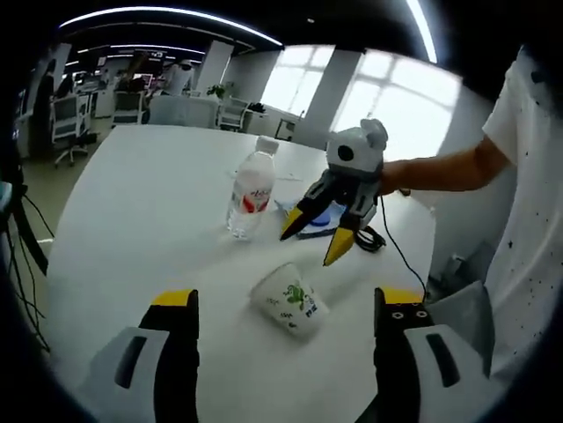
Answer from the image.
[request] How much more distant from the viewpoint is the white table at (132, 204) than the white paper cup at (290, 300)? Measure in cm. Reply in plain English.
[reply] It's 7.7 cm farther away.
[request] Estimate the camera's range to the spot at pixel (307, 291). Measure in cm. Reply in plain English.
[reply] Maybe 20.0 cm.
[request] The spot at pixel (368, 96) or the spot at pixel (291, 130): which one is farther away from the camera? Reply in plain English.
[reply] The spot at pixel (291, 130) is the more distant one.
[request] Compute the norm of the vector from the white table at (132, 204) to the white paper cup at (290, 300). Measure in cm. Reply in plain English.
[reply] roughly 32.8 cm
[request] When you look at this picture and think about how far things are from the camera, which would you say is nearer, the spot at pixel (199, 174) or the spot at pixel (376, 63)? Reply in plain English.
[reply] Pretty sure it's the spot at pixel (199, 174).
